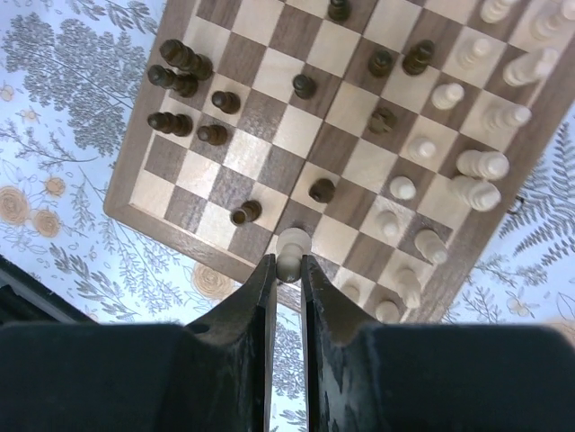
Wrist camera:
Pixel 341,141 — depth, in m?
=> 0.254m
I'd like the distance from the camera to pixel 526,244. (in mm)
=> 270mm
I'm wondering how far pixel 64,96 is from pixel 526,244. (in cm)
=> 40.9cm
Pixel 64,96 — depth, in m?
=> 0.313m
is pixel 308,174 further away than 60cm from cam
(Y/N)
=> N
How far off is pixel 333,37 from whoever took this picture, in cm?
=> 24.2cm
